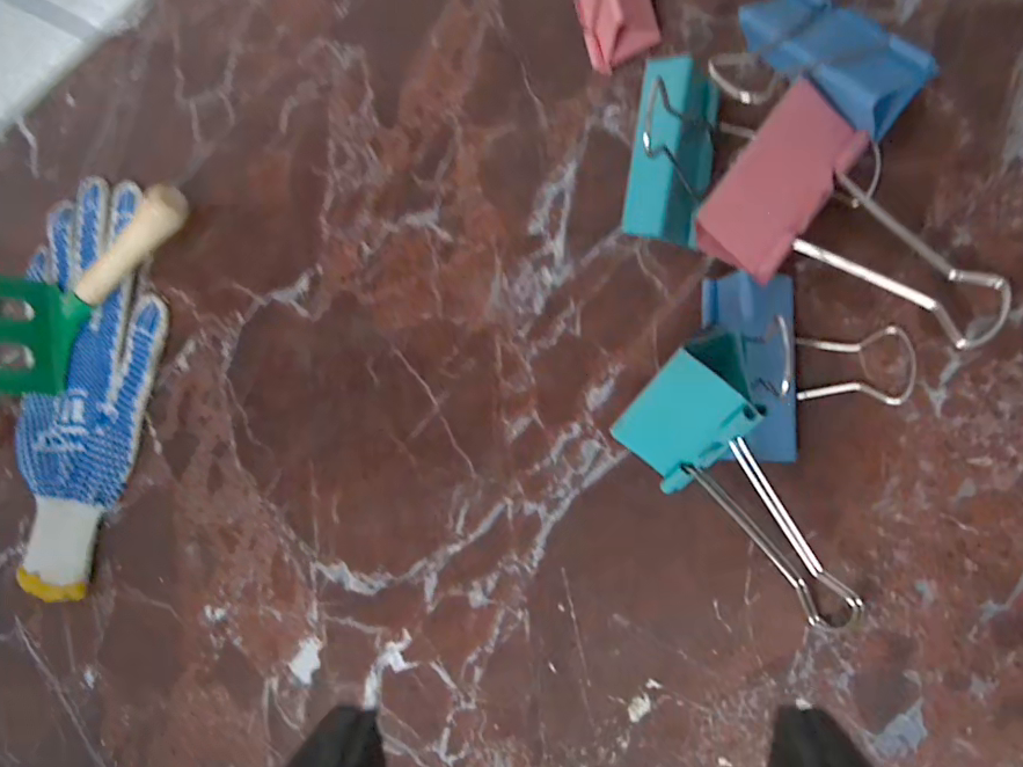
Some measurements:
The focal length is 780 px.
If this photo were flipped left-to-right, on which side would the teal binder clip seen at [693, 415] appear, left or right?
left
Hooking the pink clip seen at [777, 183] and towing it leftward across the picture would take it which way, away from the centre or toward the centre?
toward the centre
